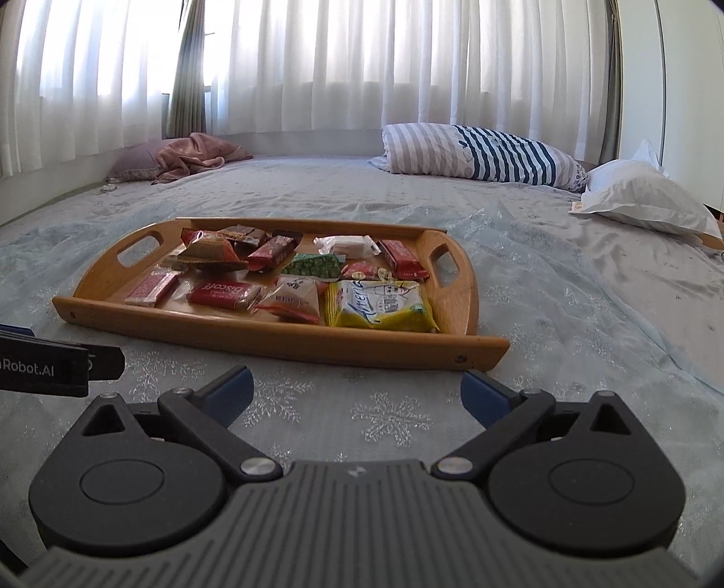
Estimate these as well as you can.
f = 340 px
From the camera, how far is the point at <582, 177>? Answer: 45.0 inches
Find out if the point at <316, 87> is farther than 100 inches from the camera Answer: no
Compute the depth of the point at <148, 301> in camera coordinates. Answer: 9.5 inches
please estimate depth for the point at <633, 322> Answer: 10.3 inches
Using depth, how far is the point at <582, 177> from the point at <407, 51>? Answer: 39.8 inches
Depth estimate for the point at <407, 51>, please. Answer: 53.3 inches
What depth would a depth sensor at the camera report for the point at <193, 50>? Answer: 49.5 inches
